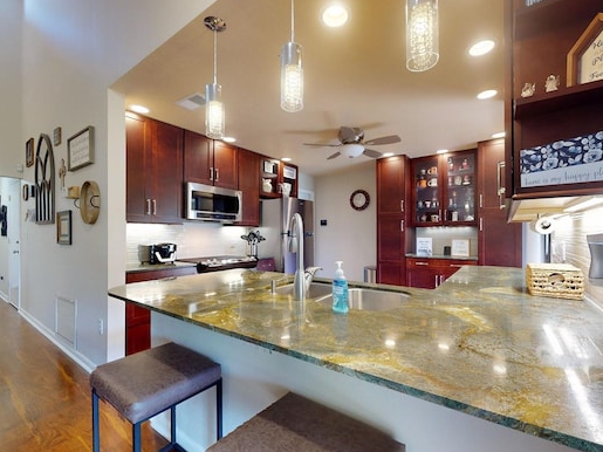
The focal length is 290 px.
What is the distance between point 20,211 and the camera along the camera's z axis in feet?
14.4

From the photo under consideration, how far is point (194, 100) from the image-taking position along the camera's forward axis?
2.55 m

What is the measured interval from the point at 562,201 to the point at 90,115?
3.31 m

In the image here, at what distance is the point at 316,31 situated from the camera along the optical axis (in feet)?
5.37

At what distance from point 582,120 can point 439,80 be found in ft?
4.99

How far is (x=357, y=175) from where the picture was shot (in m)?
5.16

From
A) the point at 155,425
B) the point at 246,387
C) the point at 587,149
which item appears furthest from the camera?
the point at 155,425

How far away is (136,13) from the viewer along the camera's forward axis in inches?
83.3

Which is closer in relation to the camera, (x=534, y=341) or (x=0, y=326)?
(x=534, y=341)

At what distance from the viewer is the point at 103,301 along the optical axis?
2.38 meters

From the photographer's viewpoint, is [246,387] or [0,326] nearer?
[246,387]

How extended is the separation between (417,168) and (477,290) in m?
3.21

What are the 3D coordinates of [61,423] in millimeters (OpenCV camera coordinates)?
(-1532, 1271, 1903)

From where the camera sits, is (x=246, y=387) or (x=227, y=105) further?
(x=227, y=105)

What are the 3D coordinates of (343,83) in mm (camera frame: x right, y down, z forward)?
(325, -1065, 2195)

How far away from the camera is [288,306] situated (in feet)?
3.91

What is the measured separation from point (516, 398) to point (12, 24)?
21.7 feet

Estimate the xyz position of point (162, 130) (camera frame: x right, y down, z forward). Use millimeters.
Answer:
(-1444, -990, 3133)

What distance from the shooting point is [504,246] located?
349 cm

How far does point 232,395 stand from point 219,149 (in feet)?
9.98

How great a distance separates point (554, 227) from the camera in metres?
1.75

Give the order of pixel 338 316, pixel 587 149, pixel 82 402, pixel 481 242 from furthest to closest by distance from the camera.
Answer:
1. pixel 481 242
2. pixel 82 402
3. pixel 338 316
4. pixel 587 149

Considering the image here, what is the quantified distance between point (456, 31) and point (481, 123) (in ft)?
5.50
